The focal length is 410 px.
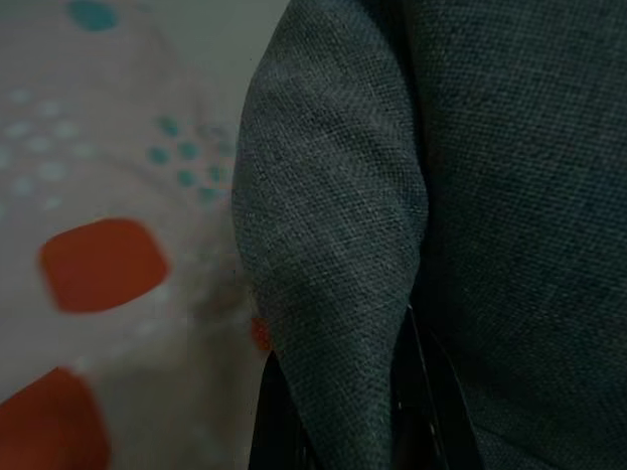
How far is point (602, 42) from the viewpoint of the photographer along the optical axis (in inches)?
2.46

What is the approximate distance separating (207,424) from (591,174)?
17.1cm

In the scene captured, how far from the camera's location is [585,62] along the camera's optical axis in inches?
2.47

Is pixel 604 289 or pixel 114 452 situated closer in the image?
pixel 604 289

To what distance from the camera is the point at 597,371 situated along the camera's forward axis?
2.66 inches

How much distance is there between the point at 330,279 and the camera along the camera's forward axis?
0.063 m

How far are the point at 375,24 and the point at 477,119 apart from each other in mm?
28

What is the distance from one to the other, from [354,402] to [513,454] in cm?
6.0

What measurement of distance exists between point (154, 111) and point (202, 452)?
0.751ft

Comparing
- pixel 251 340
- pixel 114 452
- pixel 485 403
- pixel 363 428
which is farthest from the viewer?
pixel 251 340

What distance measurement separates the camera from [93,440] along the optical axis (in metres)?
0.165

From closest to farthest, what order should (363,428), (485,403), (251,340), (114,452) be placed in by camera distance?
(363,428)
(485,403)
(114,452)
(251,340)

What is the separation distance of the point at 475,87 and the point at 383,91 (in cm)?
1.6

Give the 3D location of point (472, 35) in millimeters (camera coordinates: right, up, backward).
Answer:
(26, 32, -66)

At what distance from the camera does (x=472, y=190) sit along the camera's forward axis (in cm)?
7.0

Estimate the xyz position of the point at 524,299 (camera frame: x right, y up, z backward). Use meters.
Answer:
(0.036, -0.011, -0.069)

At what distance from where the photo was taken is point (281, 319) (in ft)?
0.218

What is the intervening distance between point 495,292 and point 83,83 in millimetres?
310

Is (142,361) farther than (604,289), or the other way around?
(142,361)

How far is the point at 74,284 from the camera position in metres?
0.203

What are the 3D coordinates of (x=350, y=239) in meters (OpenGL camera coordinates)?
(0.006, -0.001, -0.065)

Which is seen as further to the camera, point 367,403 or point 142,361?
point 142,361

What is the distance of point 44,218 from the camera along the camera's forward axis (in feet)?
0.728
